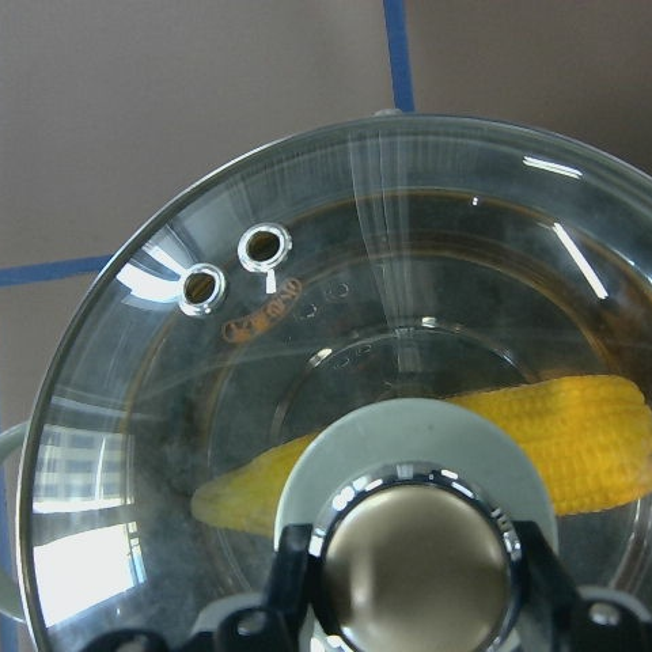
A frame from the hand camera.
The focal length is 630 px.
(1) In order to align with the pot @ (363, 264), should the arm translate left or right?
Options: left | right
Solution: left
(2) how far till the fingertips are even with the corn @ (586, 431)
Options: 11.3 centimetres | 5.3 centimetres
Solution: 5.3 centimetres
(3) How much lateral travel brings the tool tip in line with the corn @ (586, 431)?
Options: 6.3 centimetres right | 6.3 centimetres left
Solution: 6.3 centimetres right
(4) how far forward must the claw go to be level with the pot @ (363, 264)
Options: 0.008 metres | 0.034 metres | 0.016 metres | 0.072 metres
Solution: 0.072 metres
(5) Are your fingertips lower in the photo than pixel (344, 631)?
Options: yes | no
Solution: no
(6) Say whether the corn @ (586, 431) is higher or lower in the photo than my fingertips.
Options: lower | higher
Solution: higher
